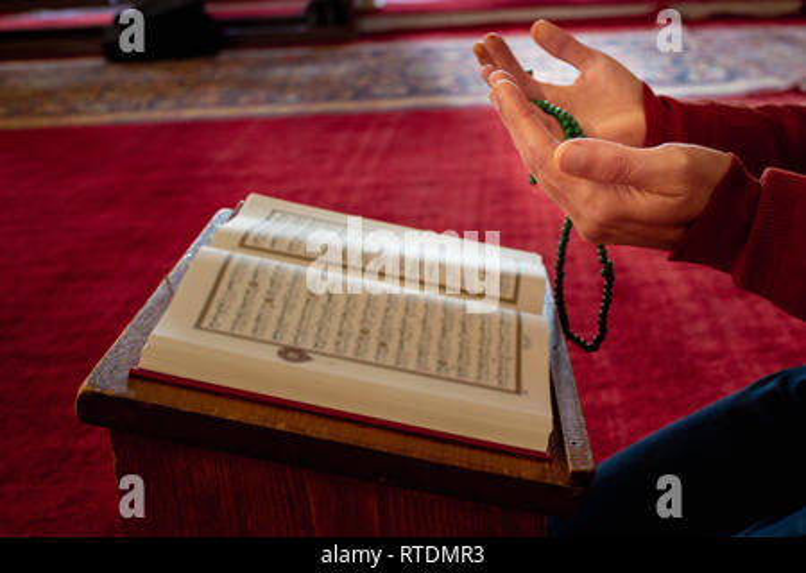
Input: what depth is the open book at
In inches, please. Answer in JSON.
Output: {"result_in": 23.6}
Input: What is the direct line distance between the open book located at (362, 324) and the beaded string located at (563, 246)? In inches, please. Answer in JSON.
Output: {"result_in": 8.1}
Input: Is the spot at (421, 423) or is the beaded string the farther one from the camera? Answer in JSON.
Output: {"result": "beaded string"}
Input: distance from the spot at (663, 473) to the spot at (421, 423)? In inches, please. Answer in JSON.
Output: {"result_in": 9.2}
